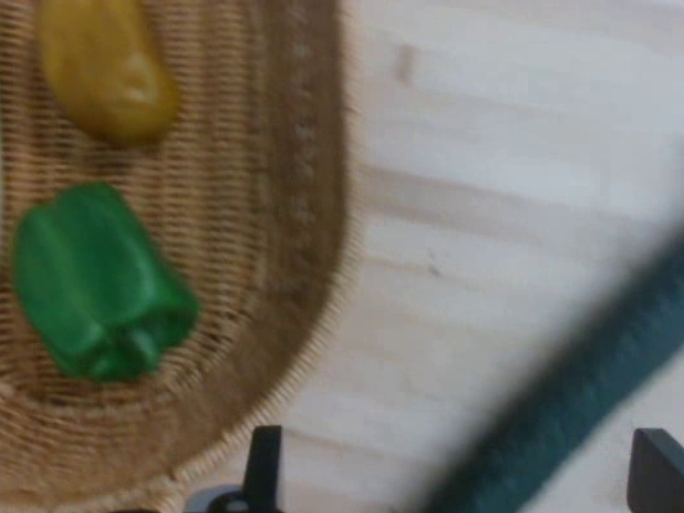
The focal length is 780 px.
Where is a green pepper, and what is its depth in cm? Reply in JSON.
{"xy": [108, 306], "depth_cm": 33.0}
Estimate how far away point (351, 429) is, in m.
0.376
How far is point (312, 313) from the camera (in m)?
0.331
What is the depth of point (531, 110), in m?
0.399
